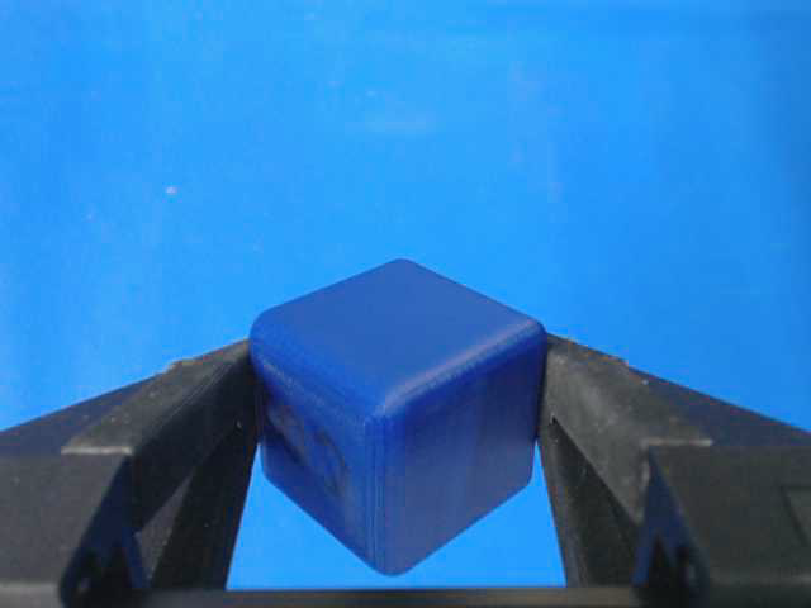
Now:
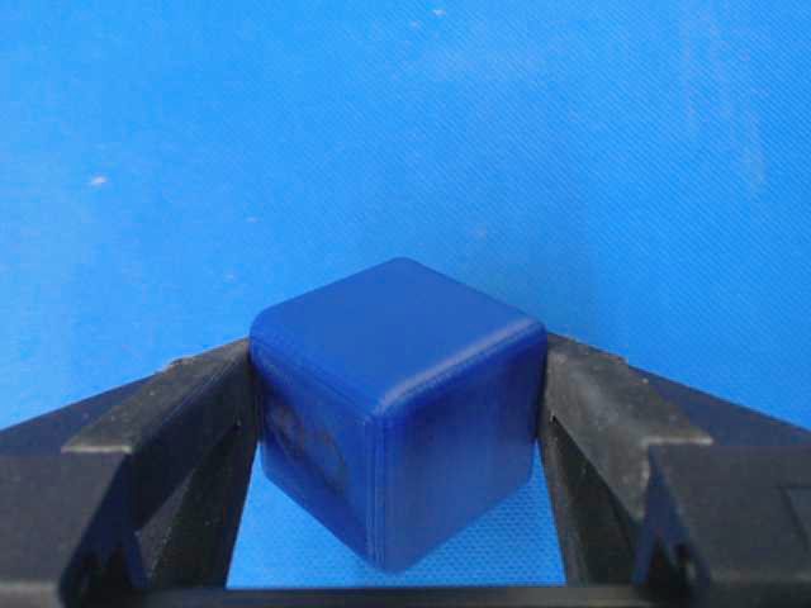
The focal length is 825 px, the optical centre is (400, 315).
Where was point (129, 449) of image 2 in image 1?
on the gripper
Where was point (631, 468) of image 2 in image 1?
on the gripper
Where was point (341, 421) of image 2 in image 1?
moved
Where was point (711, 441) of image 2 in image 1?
on the gripper
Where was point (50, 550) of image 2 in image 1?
on the gripper
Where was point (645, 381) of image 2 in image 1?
on the gripper
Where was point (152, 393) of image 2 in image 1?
on the gripper
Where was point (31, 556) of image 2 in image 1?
on the gripper
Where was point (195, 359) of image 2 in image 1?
on the gripper
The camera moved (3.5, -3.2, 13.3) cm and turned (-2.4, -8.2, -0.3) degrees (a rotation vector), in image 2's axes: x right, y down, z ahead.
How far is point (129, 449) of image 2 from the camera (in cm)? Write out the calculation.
Same point in image 1: it moves with the camera, so can't triangulate
Depth ≈ 9.5 cm
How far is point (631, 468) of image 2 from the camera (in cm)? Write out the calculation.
Same point in image 1: it moves with the camera, so can't triangulate
Depth ≈ 10.4 cm
